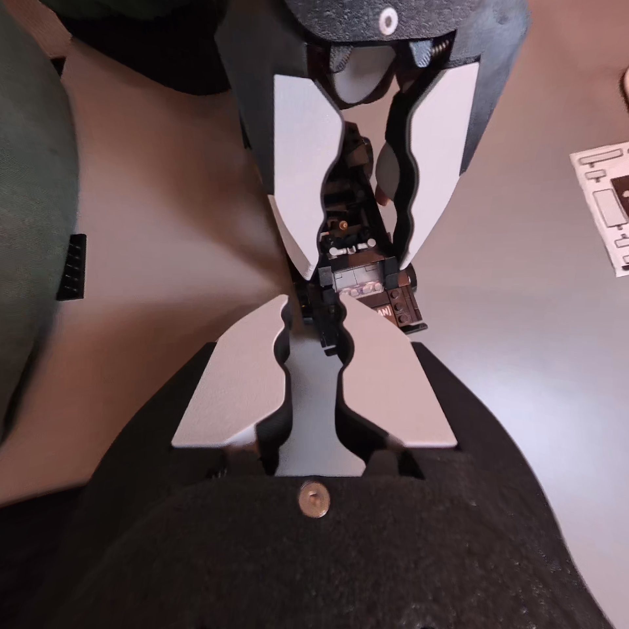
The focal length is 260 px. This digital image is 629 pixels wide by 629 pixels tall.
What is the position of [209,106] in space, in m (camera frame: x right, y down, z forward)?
(-0.087, -0.172, 0.219)

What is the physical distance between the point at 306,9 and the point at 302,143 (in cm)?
3.5

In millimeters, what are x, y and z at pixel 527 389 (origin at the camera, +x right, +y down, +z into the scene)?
(147, 52, 182)

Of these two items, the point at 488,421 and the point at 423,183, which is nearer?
the point at 488,421

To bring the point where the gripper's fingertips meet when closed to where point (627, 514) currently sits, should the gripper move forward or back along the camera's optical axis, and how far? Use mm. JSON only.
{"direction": "forward", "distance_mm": 24}

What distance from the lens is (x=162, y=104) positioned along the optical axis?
0.22 metres

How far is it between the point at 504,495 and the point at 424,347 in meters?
0.05

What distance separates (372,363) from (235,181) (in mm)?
188

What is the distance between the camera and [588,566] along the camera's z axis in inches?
6.38

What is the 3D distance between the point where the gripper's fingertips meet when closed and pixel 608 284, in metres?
0.23

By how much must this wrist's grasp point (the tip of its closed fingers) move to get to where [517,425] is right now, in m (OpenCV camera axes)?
(0.136, 0.083, 0.033)

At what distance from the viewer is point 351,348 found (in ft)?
0.30

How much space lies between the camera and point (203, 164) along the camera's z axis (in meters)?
0.21

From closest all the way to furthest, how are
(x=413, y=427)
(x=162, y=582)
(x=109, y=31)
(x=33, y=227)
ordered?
1. (x=162, y=582)
2. (x=413, y=427)
3. (x=33, y=227)
4. (x=109, y=31)

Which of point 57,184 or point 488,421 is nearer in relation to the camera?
point 488,421

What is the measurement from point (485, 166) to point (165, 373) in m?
0.29

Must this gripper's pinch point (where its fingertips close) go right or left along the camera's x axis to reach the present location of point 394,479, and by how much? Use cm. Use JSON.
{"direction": "right", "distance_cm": 1.6}

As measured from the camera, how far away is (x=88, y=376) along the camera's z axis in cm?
17.4

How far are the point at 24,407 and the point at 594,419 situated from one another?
0.38 m

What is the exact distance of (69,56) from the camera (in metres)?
0.22

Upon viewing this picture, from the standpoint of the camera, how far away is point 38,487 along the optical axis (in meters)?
0.16

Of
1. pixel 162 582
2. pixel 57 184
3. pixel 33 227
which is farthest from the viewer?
pixel 57 184

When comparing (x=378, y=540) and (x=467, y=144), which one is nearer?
(x=378, y=540)

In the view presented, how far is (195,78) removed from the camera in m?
0.21

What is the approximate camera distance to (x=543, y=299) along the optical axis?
19.5 centimetres

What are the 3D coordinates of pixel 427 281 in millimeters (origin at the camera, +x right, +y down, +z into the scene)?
(84, -24, 195)

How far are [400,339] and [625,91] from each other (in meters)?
0.35
